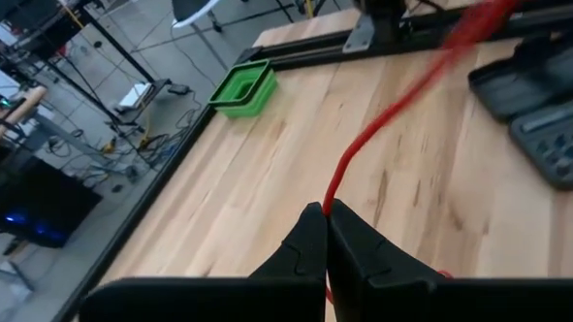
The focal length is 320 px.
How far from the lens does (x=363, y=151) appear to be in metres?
0.429

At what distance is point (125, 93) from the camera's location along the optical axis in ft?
10.458

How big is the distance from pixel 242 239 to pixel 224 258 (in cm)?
3.6

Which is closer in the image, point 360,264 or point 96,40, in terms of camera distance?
point 360,264

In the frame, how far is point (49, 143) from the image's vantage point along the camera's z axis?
8.212 ft

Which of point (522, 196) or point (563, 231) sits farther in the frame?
point (522, 196)

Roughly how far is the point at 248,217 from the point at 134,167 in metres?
2.318

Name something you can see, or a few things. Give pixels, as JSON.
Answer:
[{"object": "red wire", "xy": [354, 147]}]

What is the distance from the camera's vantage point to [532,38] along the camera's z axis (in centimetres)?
38.1

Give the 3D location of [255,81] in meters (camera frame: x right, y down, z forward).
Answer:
(-0.059, -0.152, 0.606)

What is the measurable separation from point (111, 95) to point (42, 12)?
1.179m

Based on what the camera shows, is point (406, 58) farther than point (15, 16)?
No

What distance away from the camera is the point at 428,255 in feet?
1.003

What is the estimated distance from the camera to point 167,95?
3.122m

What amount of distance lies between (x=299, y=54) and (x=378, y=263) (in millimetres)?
659

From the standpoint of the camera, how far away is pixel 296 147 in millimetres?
503

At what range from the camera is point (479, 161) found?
33.9 cm

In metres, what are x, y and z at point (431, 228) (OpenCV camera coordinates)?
(0.150, 0.070, 0.320)
